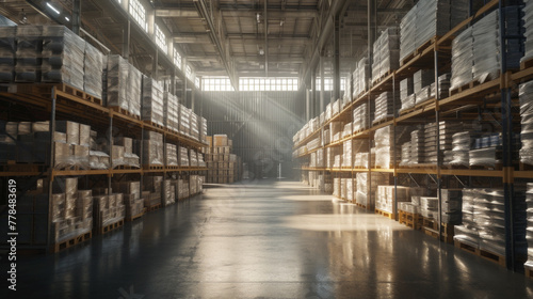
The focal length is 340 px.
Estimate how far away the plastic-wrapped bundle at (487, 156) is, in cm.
439.5
